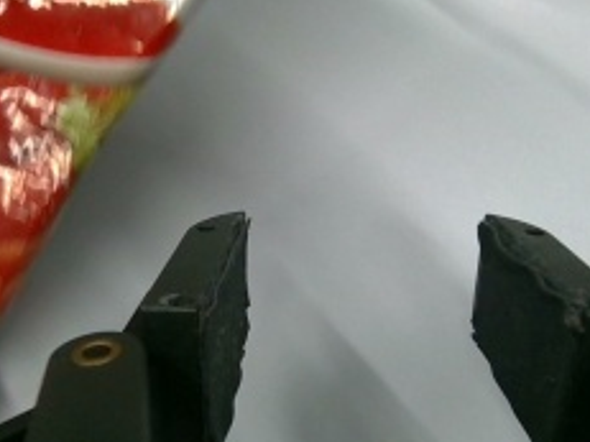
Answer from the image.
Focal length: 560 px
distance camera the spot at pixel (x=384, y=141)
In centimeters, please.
approx. 17 centimeters
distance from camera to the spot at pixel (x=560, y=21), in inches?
approx. 9 inches
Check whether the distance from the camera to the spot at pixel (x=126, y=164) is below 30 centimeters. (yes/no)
yes
